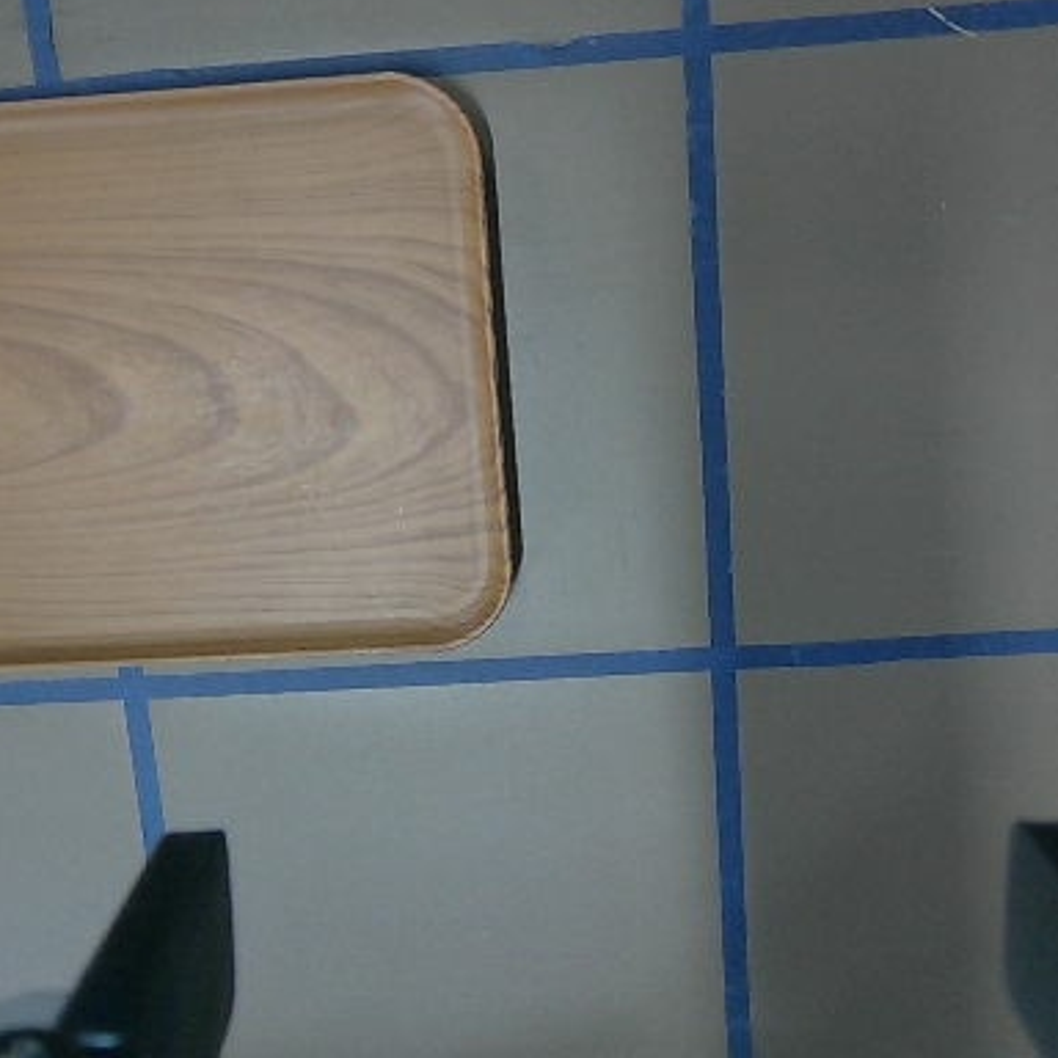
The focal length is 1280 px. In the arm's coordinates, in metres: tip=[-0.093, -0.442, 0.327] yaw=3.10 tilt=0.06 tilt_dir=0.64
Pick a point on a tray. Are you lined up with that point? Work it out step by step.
Tray: at (92, 376)
Where the gripper would land: (593, 413)
Gap right in the picture: about -0.197 m
Gap up in the picture: about 0.018 m
Picture right, in the arm's axes = (cos(yaw), sin(yaw)) = (cos(3.10), sin(3.10)) = (-0.999, 0.042)
Picture up, in the arm's axes = (-sin(yaw), cos(yaw)) = (-0.042, -0.999)
Move = gap right * picture right + gap up * picture up = -0.197 * (-0.999, 0.042) + 0.018 * (-0.042, -0.999) = (0.196, -0.026) m
New position = tip + move = (-0.093, -0.442) + (0.196, -0.026) = (0.103, -0.468) m
Distance to move = sqrt(0.196^2 + (-0.026)^2) = 0.198 m
Lined up (within 0.02 m)? 0.198 >= 0.02, so no
